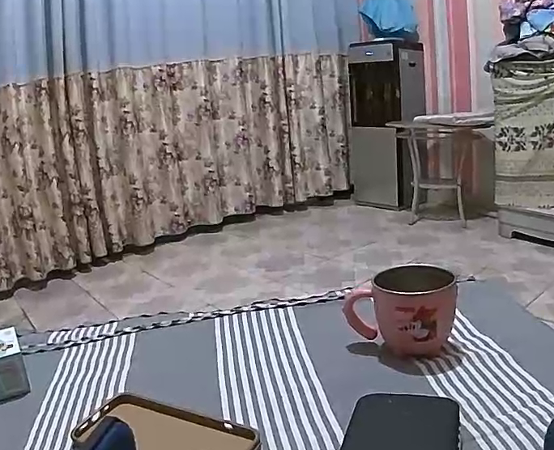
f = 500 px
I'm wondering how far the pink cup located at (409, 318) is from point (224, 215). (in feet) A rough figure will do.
8
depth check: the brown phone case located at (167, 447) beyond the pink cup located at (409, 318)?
No
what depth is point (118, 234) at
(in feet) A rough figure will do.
8
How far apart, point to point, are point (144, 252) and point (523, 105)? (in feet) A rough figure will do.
7
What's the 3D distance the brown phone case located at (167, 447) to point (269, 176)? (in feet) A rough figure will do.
9
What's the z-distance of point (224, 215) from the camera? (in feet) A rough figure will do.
10
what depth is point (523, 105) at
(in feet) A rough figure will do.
7
